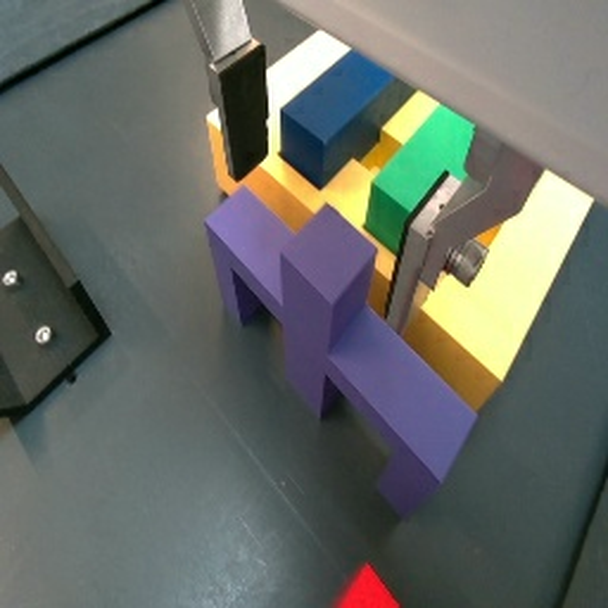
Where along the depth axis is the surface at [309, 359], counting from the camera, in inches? The depth is 7.6 inches.
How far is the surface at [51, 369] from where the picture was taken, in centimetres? The surface at [51, 369] sits about 23.7 centimetres away.
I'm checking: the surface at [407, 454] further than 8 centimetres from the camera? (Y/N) Y.
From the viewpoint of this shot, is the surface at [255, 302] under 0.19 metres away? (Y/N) N.
